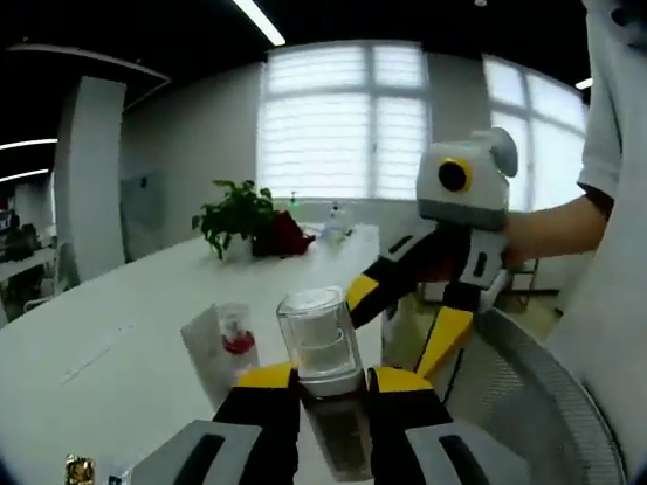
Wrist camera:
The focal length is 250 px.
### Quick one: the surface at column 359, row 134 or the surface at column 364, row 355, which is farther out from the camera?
surface at column 359, row 134

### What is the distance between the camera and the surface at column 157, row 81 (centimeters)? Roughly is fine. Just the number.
225

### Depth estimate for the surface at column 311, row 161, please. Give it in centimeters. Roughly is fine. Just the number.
239

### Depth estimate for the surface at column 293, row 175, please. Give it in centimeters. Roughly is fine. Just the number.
245

